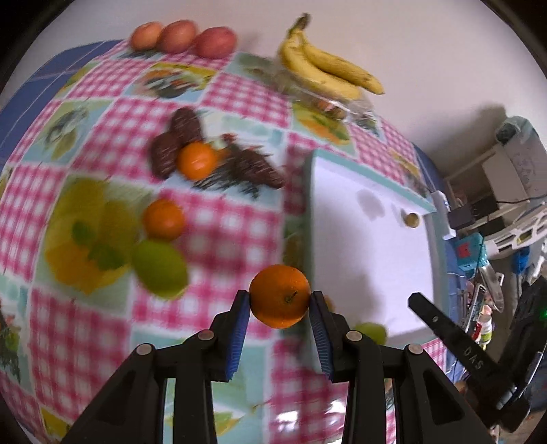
<question>For my depth test, please say which of point x=310, y=136 and point x=304, y=302 is the farther object. Use a full sentence.</question>
<answer>For point x=310, y=136 versus point x=304, y=302, the deeper object is point x=310, y=136.</answer>
<question>Camera distance of point x=425, y=271 in inches? Use a full sentence.</question>
<answer>The distance from the camera to point x=425, y=271 is 11.5 inches.</answer>
<question>Measure point x=304, y=302 to point x=171, y=362, straight line. In inches, please. Use a full sentence.</question>
<answer>A straight line from point x=304, y=302 to point x=171, y=362 would be 3.0 inches long.</answer>
<question>Need depth of point x=340, y=236 from the camera. In inches, please. Use a full sentence.</question>
<answer>From the lens, point x=340, y=236 is about 9.1 inches away.</answer>
<question>Give the depth of point x=194, y=113 relative to the camera. In inches, please. Use a full sentence.</question>
<answer>The depth of point x=194, y=113 is 6.9 inches.</answer>
